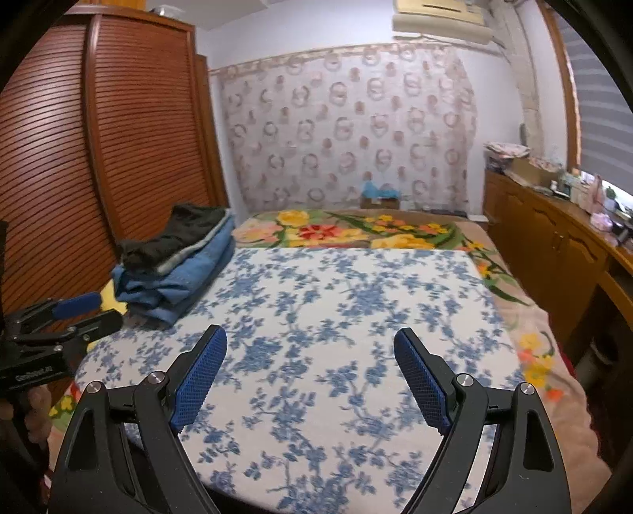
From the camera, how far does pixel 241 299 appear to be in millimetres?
411

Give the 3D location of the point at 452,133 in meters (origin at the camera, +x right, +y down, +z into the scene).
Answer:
(1.185, -1.069, 1.570)

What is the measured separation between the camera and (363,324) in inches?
13.01

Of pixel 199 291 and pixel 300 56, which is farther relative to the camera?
pixel 300 56

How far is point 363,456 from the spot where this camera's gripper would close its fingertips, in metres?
0.161

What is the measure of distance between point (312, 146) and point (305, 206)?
1.931ft

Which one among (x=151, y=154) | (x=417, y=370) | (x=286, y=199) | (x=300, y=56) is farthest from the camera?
(x=286, y=199)

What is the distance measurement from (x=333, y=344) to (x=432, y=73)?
2.196 metres

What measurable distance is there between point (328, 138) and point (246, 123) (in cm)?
79.6

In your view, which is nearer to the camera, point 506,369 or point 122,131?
point 506,369

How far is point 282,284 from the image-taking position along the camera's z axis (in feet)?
1.430

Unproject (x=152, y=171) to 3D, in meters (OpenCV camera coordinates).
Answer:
(-0.722, -0.413, 0.888)

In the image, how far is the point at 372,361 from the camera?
27.2 cm

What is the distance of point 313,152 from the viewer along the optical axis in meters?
2.006

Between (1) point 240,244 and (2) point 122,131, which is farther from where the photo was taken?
(1) point 240,244

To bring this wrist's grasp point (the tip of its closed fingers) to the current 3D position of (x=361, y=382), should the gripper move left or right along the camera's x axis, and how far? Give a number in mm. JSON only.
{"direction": "right", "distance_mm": 57}

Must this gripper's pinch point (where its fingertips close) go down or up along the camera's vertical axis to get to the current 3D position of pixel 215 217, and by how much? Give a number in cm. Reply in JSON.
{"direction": "up", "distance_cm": 12.9}

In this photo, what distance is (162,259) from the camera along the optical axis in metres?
0.347

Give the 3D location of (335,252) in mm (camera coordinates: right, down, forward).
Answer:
(53, -19, 510)

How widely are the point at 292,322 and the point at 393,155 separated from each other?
1951 millimetres

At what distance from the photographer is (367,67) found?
4.923 feet

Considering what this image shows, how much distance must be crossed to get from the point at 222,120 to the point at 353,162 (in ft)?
4.405

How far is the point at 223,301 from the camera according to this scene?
1.345 ft

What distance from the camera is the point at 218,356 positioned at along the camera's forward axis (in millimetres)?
104

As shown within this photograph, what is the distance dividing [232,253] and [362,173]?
5.794ft

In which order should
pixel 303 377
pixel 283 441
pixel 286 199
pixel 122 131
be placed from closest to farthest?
pixel 283 441, pixel 303 377, pixel 122 131, pixel 286 199

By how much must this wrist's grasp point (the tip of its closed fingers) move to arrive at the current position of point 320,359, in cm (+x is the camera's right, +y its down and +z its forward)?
(1.2, 8.5, 15.8)
